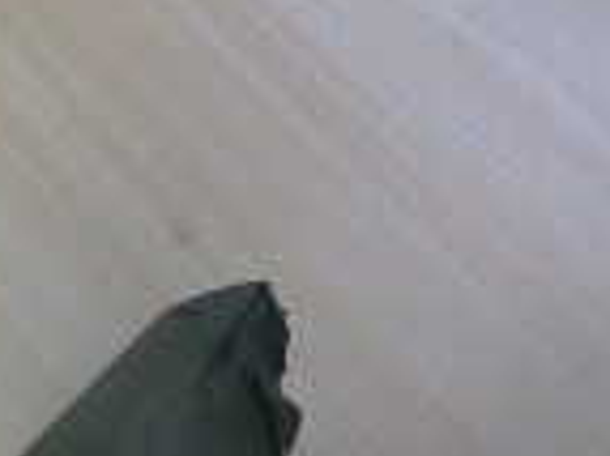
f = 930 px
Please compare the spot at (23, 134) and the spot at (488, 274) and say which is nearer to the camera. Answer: spot at (488, 274)
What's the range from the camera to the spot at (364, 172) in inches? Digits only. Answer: 8.1
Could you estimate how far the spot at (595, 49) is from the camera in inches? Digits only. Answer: 7.6
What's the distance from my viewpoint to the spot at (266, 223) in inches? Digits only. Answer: 8.3
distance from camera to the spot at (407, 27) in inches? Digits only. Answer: 8.3
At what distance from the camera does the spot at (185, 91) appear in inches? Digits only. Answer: 8.9
